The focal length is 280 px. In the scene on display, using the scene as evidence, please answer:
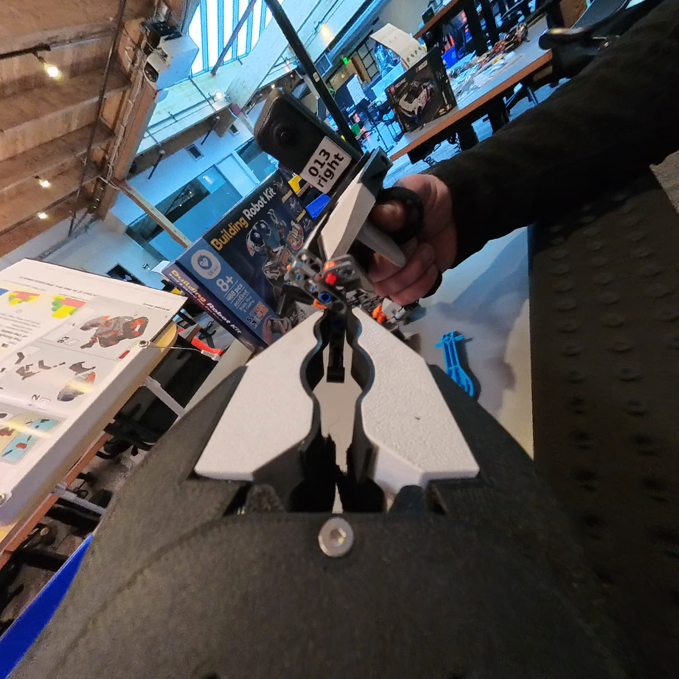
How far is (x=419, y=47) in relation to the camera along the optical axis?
1723 millimetres

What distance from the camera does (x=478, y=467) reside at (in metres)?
0.064

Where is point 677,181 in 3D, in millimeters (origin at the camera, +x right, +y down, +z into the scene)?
(338, -158, 285)

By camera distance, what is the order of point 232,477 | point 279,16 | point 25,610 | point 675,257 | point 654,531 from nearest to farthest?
point 232,477
point 654,531
point 675,257
point 25,610
point 279,16

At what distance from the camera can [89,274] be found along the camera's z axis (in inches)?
18.35

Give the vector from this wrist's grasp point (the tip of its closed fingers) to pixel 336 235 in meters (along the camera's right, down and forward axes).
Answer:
(-0.002, -0.041, 0.002)

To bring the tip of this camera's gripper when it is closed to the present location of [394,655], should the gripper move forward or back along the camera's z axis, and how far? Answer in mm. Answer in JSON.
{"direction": "back", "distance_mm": 114}

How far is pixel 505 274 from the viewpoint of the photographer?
0.309m

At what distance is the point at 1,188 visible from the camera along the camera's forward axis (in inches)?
157.89

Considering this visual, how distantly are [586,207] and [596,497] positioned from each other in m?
0.264

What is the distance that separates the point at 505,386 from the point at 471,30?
286.4 cm

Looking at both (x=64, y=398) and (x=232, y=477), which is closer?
(x=232, y=477)

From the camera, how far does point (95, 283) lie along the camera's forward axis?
456mm

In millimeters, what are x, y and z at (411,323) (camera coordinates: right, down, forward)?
(89, -19, 352)

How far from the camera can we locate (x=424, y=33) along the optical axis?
196.2 cm

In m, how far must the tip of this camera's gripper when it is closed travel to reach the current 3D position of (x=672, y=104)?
0.310

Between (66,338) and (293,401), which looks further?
(66,338)

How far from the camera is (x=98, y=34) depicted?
3.412 metres

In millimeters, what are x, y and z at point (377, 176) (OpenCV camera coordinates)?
(25, -107, 186)

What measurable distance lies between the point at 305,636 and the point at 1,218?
7.425 meters

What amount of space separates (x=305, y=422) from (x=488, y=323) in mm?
261

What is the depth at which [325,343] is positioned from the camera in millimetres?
127

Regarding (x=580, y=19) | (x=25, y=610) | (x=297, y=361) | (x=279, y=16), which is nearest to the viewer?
(x=297, y=361)

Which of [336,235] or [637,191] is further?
[637,191]

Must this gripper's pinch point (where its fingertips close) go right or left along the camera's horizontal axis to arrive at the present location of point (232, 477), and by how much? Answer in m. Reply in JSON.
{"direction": "left", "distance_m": 0.024}

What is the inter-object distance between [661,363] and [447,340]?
0.460ft

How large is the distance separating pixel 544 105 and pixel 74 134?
6853 millimetres
